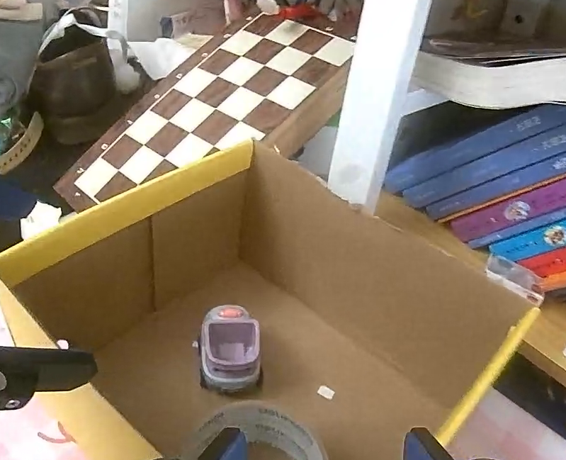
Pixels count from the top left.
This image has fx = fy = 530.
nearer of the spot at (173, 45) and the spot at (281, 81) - The spot at (281, 81).
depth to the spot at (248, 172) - 0.405 m.
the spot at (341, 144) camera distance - 0.400 m.
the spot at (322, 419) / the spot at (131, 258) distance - 0.170 m.
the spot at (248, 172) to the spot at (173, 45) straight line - 0.303 m.
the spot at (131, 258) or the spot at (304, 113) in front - The spot at (131, 258).
